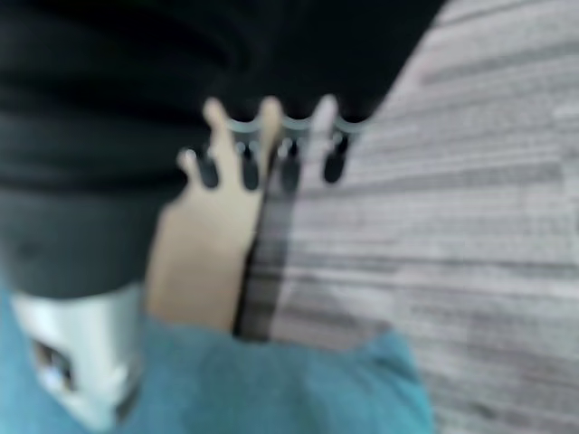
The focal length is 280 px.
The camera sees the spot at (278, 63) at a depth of 2.6 inches.
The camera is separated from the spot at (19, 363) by 5.2 inches.
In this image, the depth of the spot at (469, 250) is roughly 14.7 inches.
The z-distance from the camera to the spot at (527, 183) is 14.3 inches.
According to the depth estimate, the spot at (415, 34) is 2.6 inches from the camera.
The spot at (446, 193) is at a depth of 16.3 inches.
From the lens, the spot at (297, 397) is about 8.1 inches away.
